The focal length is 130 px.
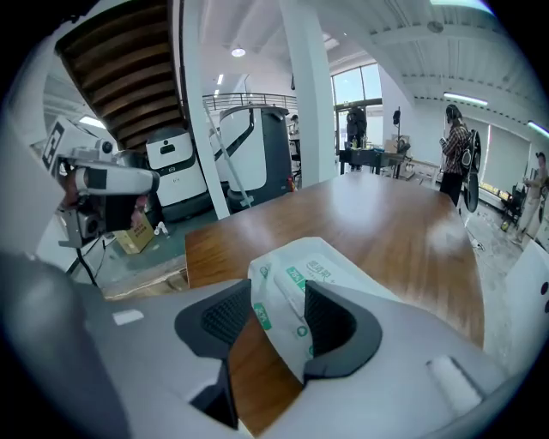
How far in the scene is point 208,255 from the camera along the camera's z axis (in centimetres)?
24.5

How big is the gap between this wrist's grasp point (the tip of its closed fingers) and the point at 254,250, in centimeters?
14.3

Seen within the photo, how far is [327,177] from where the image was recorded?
1071 mm

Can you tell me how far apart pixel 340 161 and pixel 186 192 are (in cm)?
181.8

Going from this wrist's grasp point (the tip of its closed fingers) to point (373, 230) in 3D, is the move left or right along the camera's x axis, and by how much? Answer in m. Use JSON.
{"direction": "right", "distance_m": 0.221}

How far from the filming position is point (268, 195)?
132.3 centimetres

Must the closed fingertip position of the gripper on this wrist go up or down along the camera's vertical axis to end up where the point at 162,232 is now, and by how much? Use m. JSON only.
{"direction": "down", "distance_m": 0.127}

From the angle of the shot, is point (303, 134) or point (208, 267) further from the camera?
point (303, 134)

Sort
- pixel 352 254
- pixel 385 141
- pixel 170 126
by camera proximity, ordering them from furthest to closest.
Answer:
pixel 385 141, pixel 170 126, pixel 352 254

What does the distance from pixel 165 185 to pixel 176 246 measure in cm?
69.9

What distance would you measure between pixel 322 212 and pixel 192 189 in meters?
1.52

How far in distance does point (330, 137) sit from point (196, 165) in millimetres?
1456

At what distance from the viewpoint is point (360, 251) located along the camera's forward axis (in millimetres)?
202

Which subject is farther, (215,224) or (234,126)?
(234,126)

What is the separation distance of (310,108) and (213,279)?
1190 mm

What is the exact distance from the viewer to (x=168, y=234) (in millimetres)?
1194

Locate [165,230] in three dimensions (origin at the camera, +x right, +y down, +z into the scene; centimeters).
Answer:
(-128.8, 14.8, 123.2)

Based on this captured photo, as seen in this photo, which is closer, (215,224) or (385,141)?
(215,224)

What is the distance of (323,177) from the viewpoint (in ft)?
3.43

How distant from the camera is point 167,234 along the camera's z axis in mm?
1194

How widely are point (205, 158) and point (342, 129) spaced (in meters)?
6.84

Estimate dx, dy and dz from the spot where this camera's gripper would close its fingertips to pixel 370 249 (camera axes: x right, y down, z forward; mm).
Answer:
(176, 6, 94)

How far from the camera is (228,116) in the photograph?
951 millimetres

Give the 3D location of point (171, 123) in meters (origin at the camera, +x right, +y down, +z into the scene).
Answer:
(-1.766, -1.584, 1.531)

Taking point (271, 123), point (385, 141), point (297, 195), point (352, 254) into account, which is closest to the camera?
point (352, 254)

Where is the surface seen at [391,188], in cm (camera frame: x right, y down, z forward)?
(50.9, -13.0, 45.3)

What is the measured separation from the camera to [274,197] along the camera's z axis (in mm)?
1351
